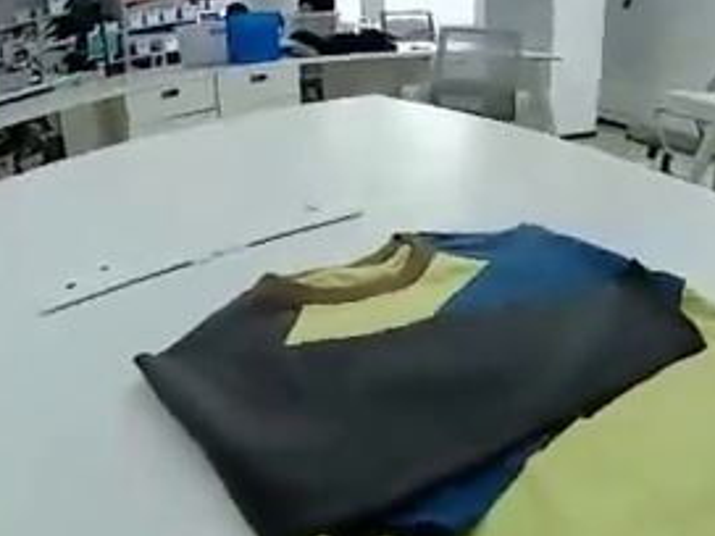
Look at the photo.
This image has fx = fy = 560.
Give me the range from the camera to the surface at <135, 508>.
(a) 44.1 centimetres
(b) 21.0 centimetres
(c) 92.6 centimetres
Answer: (b) 21.0 centimetres
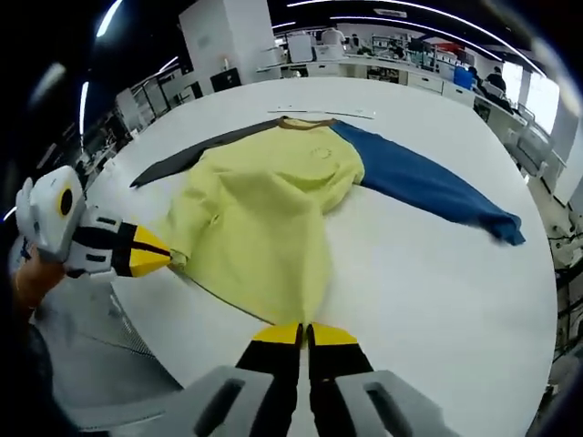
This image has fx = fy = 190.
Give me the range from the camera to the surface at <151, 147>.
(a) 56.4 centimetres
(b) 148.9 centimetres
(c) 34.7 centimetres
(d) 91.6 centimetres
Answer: (a) 56.4 centimetres
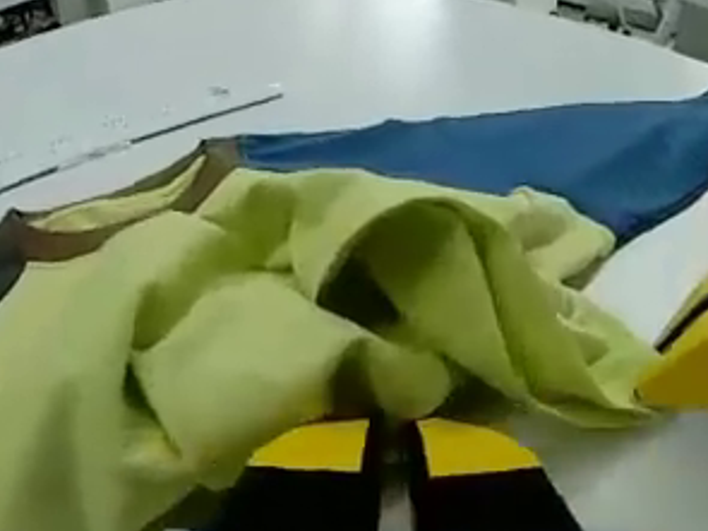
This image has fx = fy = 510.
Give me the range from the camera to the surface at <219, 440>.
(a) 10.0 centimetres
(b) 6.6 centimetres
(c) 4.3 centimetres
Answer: (a) 10.0 centimetres
